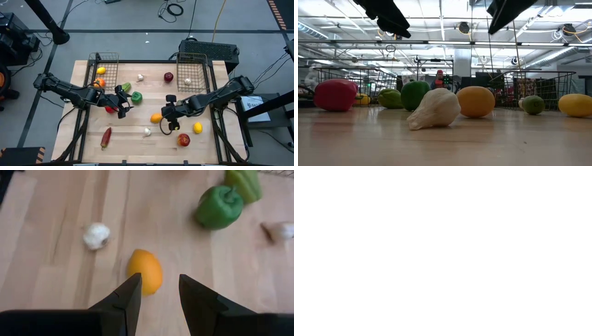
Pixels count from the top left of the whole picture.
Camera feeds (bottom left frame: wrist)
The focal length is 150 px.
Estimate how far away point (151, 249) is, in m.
0.297
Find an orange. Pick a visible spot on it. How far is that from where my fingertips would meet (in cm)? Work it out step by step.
Where the fingertips would meet: pixel (162, 279), depth ≈ 10.9 cm
Orange: pixel (145, 271), depth ≈ 23.2 cm
Ahead = object depth − fingertip depth = 23.2 − 10.9 = 12.3 cm
Right of the fingertips ≈ -1.4 cm
Down from the fingertips ≈ 0.9 cm
Distance = √(ahead² + right² + down²) = √(12.3² + (-1.4)² + 0.9²) = 12.4 cm
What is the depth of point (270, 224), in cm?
34.0
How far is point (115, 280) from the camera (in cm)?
27.1
